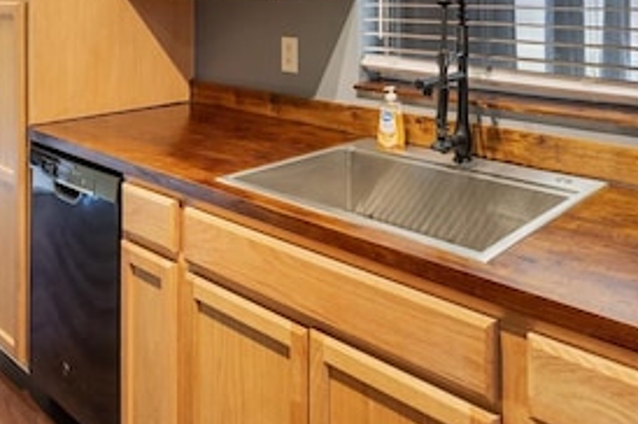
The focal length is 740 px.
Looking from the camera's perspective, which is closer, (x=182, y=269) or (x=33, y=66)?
(x=182, y=269)

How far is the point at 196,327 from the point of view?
177cm

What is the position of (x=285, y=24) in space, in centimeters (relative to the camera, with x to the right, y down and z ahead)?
(-11, -63, 246)

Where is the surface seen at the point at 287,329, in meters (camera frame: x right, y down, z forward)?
(-0.05, 0.22, 1.49)

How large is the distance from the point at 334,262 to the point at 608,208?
1.84ft

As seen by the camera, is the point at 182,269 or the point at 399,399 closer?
the point at 399,399

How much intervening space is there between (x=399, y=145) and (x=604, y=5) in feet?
2.17

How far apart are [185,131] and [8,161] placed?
64 cm

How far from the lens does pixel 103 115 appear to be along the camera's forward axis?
2575mm

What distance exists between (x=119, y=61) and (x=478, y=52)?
1302 millimetres

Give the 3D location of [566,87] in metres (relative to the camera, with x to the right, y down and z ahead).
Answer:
(0.61, -0.30, 1.72)

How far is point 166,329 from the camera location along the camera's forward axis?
6.16 feet

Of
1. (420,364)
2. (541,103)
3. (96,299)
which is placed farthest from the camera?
(96,299)

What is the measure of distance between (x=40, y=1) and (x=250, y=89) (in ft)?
2.33

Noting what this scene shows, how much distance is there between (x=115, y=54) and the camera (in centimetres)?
259

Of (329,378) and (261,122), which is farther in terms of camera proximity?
(261,122)

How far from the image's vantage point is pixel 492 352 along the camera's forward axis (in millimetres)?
1138

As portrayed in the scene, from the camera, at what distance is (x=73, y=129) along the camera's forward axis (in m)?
2.36

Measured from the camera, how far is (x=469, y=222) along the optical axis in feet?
5.61

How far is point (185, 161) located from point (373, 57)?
2.22 feet

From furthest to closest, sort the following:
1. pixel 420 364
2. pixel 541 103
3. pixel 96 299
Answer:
pixel 96 299
pixel 541 103
pixel 420 364

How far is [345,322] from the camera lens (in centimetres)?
137

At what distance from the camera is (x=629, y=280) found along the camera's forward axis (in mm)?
1083
